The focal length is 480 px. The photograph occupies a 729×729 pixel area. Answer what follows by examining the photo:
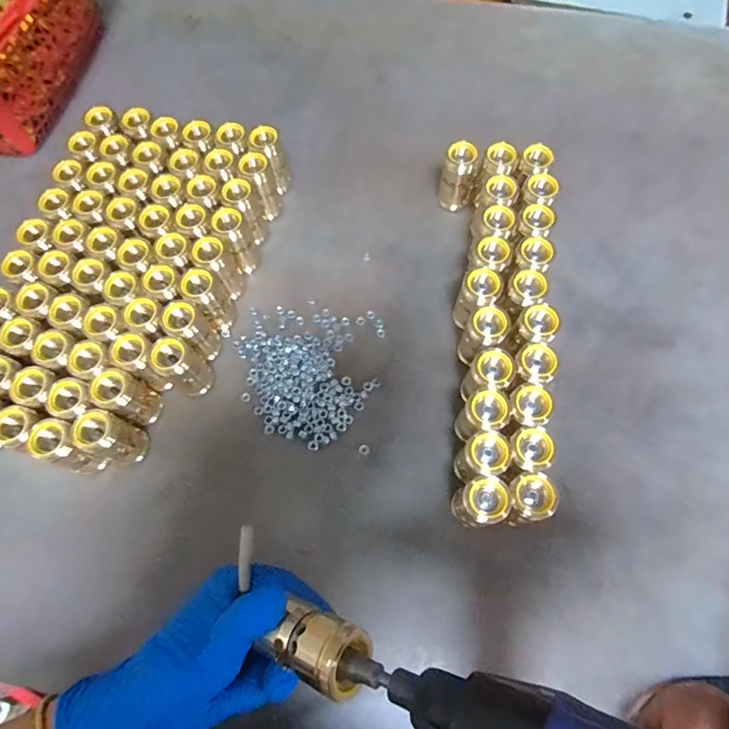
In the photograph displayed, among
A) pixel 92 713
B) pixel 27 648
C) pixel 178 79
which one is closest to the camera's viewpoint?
pixel 92 713

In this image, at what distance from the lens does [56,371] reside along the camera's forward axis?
37.1 centimetres

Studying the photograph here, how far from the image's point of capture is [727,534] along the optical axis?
36.1 cm

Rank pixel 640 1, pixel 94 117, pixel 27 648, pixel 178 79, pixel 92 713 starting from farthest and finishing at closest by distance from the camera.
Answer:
pixel 640 1 > pixel 178 79 > pixel 94 117 > pixel 27 648 > pixel 92 713

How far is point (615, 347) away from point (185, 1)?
624mm

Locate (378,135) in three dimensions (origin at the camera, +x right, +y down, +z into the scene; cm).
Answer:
(1.5, -24.6, 51.1)

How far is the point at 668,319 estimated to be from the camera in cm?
43.0

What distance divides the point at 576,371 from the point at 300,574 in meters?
0.28

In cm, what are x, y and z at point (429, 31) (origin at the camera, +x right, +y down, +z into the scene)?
(7.5, -38.2, 54.7)

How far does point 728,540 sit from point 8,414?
0.55 m

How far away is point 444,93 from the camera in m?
0.52

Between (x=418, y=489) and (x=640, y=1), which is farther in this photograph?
(x=640, y=1)

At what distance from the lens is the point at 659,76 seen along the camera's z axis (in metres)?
0.52

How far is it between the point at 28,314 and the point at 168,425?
142 mm

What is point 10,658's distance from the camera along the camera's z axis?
348 millimetres

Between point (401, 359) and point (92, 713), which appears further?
point (401, 359)

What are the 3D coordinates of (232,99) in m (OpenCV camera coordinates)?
(-0.150, -0.301, 0.541)

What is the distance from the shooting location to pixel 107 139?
1.468 feet

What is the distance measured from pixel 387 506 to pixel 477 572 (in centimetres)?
8.2

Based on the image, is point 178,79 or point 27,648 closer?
point 27,648

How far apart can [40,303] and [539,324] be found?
15.99 inches

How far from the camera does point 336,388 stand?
0.41 meters

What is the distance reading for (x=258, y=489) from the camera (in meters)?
0.38
